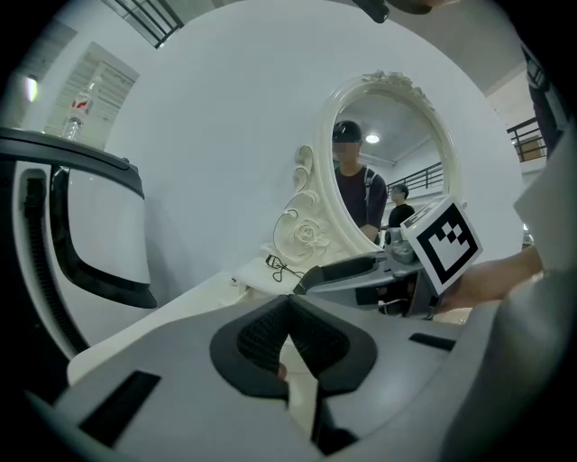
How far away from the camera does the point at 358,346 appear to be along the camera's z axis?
1.63 inches

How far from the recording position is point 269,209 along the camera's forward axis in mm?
383

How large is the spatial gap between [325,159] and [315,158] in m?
0.03

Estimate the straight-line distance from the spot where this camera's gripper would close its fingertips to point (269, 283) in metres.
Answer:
0.15

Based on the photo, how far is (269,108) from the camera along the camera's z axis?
1.139 ft

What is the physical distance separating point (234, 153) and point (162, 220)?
0.41m

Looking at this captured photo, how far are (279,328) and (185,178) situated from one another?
0.56 meters

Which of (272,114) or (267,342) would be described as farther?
(272,114)

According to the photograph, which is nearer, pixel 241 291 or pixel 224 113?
pixel 241 291

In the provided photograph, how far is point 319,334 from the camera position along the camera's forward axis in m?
0.07

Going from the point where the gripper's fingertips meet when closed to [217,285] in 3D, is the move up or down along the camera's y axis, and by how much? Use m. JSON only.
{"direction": "down", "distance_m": 0.097}

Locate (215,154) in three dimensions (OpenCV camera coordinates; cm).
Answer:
(-23.7, -24.8, 39.2)

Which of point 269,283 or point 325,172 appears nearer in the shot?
point 269,283

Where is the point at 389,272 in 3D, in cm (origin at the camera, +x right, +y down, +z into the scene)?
(10.5, 4.4, 11.9)

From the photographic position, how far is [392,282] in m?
0.11

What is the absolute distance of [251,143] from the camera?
1.212ft

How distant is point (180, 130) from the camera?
1.334 feet

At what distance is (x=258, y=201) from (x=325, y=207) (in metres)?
0.19

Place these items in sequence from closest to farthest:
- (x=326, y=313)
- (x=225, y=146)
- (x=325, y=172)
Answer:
(x=326, y=313) < (x=325, y=172) < (x=225, y=146)

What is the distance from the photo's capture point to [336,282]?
14.6cm

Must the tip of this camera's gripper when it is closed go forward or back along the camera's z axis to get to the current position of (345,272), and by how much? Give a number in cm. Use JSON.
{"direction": "forward", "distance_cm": 8.9}

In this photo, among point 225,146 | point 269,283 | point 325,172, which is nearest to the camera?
point 269,283

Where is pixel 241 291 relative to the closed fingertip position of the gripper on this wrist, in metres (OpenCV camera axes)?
(-0.098, 0.067, 0.136)

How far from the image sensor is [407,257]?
0.361ft

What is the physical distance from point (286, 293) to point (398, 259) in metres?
0.19

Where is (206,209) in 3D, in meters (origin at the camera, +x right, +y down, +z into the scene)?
(-0.268, -0.065, 0.416)

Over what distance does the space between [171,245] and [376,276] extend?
654 millimetres
